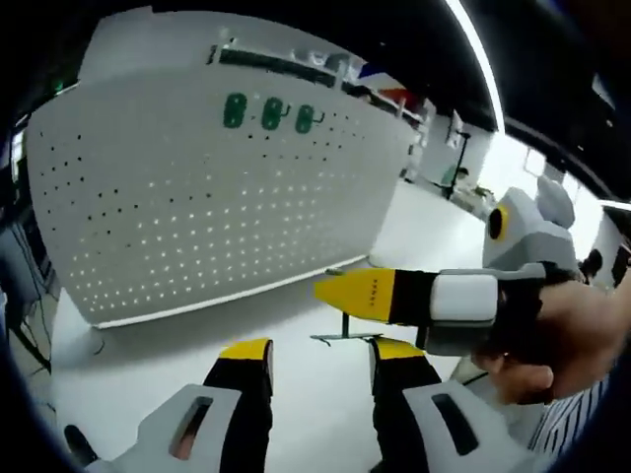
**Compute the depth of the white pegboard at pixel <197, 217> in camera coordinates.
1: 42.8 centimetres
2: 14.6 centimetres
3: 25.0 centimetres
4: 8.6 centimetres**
3: 25.0 centimetres

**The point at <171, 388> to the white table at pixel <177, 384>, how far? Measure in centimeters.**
1.4 centimetres

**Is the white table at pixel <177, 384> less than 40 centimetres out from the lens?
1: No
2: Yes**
2: Yes

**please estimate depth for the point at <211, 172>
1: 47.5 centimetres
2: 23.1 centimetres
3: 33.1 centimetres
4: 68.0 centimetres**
2: 23.1 centimetres

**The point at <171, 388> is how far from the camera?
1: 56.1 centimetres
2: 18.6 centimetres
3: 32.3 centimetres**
2: 18.6 centimetres

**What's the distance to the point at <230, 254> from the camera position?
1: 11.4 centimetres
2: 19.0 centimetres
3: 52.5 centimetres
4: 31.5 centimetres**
4: 31.5 centimetres

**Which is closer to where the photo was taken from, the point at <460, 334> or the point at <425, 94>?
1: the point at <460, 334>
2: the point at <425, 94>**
1: the point at <460, 334>

